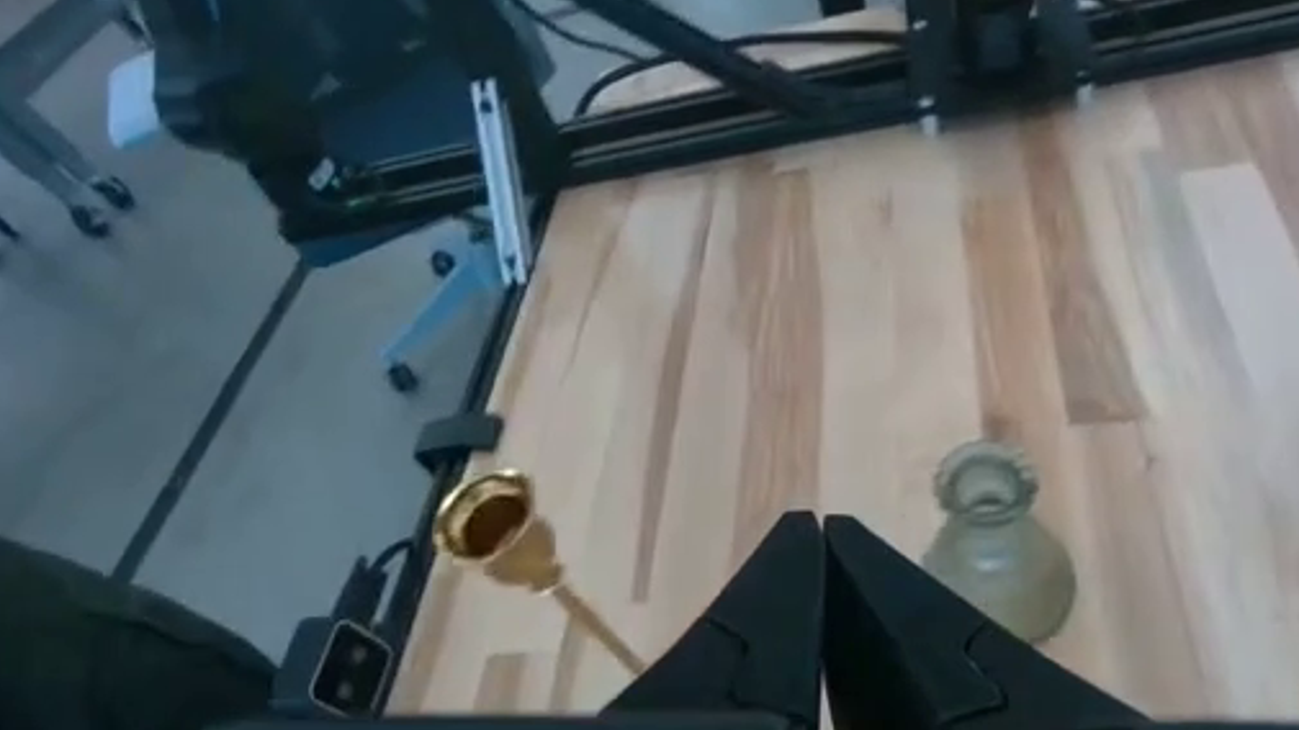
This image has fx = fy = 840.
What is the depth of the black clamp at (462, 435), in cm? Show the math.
Physical span ≈ 6.2 cm
Edges: (415, 452), (503, 422)
Span in the image = √((503 - 415)² + (452 - 422)²) = 93 px
Depth = focal length × physical span / span in the image = 840 × 6.2 / 93 = 56.0 cm
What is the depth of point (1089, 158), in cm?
54.4
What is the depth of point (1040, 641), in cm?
36.8
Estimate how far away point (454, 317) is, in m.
1.99
